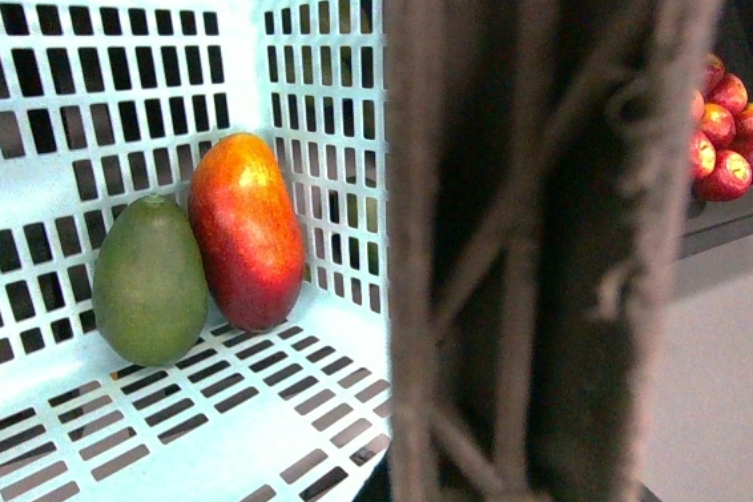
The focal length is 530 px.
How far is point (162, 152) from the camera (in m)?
0.298
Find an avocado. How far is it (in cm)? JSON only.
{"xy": [149, 280], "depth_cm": 26.3}
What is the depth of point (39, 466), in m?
0.239
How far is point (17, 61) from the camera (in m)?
0.246
